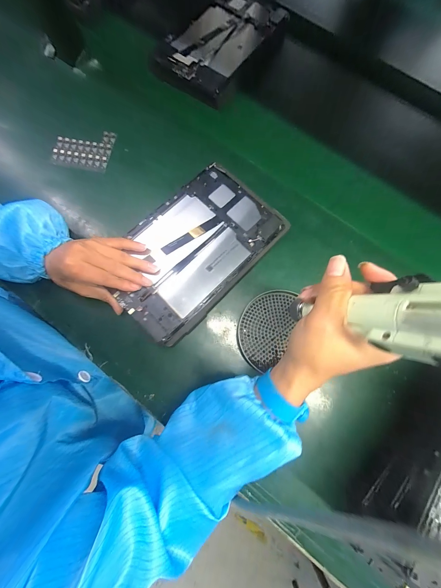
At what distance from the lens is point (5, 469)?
17.7 cm

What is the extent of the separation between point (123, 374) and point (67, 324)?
0.111 meters

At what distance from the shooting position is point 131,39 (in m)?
0.417

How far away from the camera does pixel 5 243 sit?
266 mm

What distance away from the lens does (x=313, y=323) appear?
17.2 cm

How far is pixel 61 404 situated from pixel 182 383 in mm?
138

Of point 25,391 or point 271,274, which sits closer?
point 25,391

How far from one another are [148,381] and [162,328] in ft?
0.251

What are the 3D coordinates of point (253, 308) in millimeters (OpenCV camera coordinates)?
(46, 20, 315)

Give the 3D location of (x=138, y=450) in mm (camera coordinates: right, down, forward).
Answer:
(-95, 181, 261)

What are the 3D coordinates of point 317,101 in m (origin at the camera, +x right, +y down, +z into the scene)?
(0.182, -0.360, 0.421)

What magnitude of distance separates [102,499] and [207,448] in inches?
4.25

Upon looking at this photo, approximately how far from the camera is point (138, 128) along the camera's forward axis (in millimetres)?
504

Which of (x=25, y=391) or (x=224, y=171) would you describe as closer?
(x=25, y=391)

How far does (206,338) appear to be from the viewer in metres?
0.318

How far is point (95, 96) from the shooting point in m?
0.470

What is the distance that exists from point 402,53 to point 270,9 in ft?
1.093

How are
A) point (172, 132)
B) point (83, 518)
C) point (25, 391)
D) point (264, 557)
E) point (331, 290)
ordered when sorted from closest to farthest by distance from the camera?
point (331, 290)
point (83, 518)
point (25, 391)
point (172, 132)
point (264, 557)

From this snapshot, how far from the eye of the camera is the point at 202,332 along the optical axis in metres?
0.320

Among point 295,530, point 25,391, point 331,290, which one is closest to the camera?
point 331,290

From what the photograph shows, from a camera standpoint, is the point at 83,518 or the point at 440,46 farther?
the point at 440,46

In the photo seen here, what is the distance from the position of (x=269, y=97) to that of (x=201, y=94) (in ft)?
0.412

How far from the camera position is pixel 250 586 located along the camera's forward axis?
0.788 m
